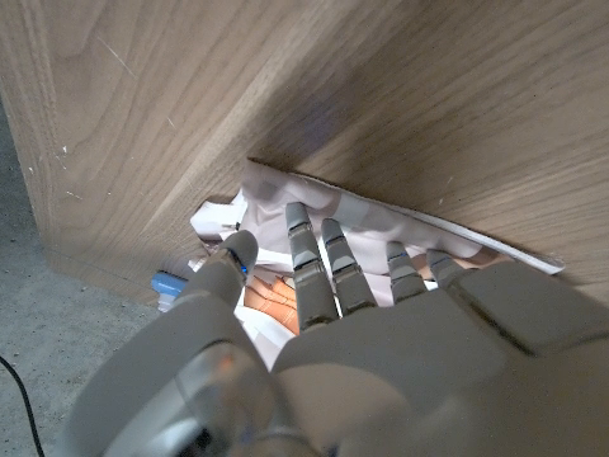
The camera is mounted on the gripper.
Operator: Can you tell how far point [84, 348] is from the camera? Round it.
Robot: I'd say 71 centimeters.
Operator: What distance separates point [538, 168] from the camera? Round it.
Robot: It's about 13 centimeters away.
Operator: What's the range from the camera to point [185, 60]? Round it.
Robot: Roughly 14 centimeters from the viewpoint.
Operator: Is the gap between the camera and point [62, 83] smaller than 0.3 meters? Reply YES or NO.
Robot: YES.
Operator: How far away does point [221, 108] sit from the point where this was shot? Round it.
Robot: Estimated at 15 centimeters.
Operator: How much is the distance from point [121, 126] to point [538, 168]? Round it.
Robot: Roughly 24 centimeters.
